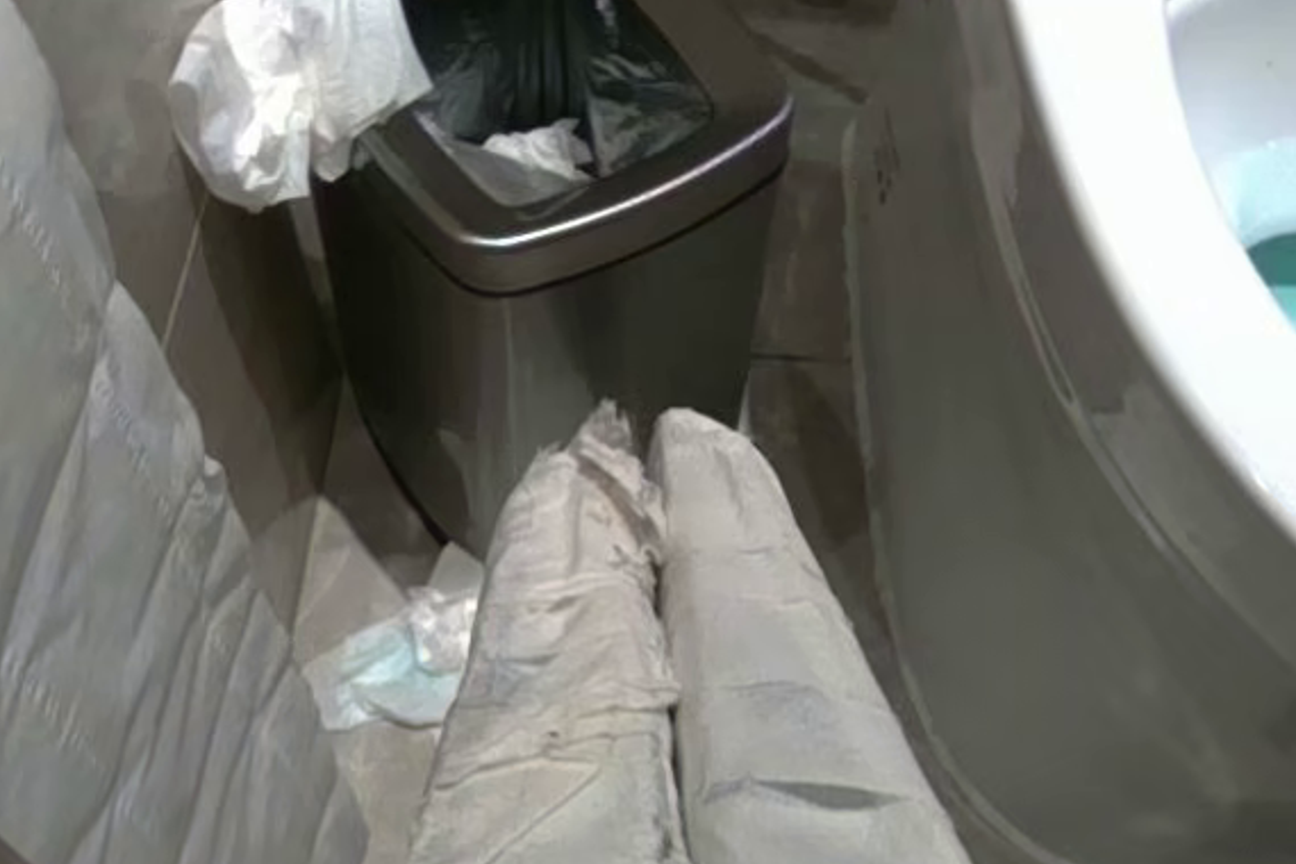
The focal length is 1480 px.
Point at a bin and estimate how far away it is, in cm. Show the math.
Pixel: (551, 298)
Endpoints: (323, 240), (784, 156)
Apparent size = √((784 - 323)² + (240 - 156)²) = 469 px
Physical size ≈ 21.9 cm
Depth = focal length · physical size / apparent size = 1480 · 21.9 / 469 = 69.1 cm
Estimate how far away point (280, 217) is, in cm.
75.4
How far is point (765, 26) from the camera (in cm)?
108.8
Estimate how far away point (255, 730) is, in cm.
38.0
